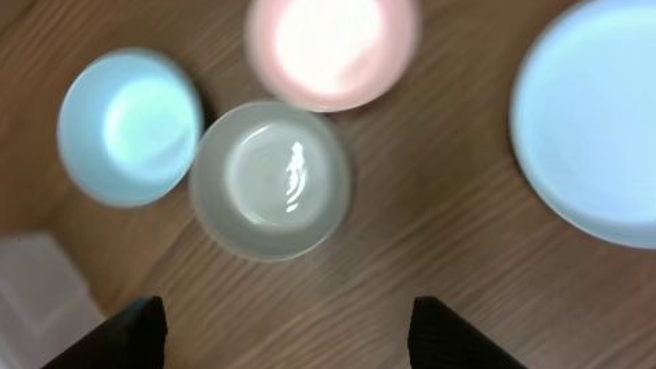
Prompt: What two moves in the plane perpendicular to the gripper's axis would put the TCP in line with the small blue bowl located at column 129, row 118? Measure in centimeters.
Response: Left by 13.6 cm, down by 5.9 cm.

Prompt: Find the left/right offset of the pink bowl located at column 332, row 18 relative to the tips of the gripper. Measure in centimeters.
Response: Right by 4.2 cm.

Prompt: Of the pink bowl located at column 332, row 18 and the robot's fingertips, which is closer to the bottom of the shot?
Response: The robot's fingertips.

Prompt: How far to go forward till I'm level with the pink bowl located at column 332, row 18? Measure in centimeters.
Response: Around 30.5 cm.

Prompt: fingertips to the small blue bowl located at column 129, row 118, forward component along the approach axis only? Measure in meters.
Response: Around 0.302 m.

